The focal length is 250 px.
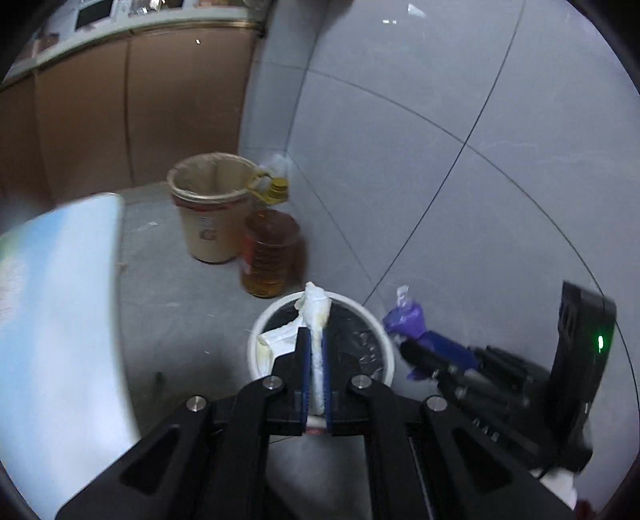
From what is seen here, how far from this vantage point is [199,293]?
677 millimetres

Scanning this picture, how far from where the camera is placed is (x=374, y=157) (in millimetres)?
399

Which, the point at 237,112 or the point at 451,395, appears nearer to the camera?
the point at 451,395

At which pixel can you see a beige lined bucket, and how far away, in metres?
(208,224), 0.617 metres

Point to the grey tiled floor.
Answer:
(167, 281)

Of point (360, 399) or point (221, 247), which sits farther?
point (221, 247)

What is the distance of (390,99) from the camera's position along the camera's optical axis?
12.97 inches

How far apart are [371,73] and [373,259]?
367 millimetres

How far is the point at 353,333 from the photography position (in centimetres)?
47.8

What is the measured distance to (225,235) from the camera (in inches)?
26.37

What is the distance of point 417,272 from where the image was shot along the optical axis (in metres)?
0.353

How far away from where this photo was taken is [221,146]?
32.94 inches

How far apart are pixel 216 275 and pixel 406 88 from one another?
0.709 m

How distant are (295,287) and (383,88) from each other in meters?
0.619

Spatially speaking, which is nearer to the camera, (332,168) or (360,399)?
(360,399)

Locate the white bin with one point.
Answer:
(251, 351)

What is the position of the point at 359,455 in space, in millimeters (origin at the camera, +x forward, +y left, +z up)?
(488, -107, -473)

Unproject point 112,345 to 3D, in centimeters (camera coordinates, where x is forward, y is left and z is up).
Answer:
(12.8, 15.1, -5.6)

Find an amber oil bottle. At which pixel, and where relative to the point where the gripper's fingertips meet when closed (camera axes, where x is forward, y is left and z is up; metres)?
(268,257), offset (0.481, 0.121, 0.067)

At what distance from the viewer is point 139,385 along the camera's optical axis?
1.471 feet

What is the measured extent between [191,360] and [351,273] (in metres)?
0.455
